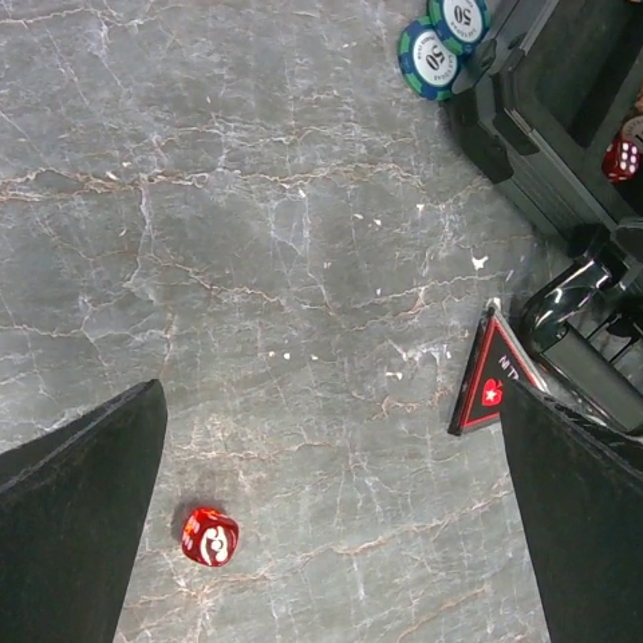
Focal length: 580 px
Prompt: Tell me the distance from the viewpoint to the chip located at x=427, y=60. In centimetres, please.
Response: ~28.2 cm

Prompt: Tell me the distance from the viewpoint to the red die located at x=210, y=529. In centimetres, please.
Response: ~22.8 cm

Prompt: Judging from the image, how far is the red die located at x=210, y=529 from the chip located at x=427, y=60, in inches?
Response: ~9.3 in

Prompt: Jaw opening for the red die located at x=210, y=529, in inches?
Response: ~0.9 in

